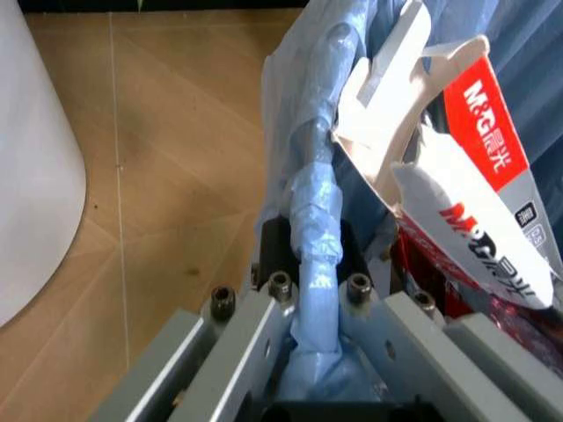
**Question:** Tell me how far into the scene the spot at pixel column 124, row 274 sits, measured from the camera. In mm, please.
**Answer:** 420 mm.

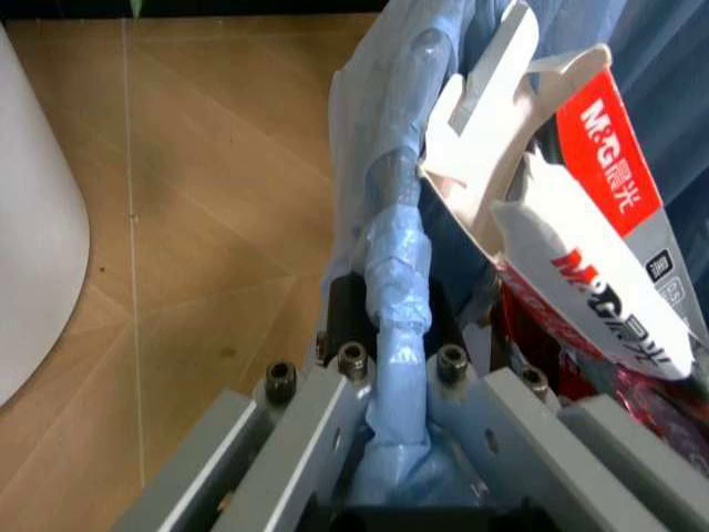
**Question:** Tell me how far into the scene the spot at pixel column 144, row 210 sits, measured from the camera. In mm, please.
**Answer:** 480 mm.

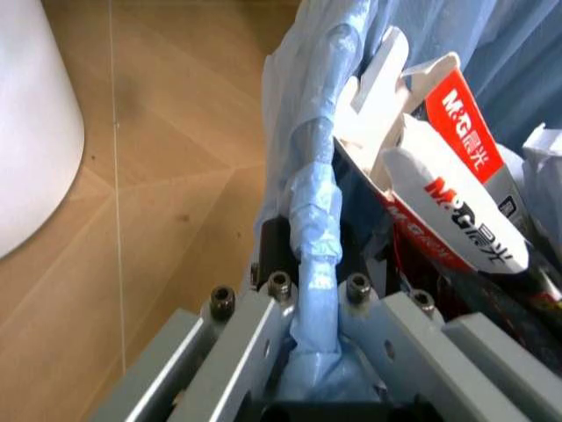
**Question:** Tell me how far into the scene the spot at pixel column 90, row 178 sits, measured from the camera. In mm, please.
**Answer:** 463 mm.

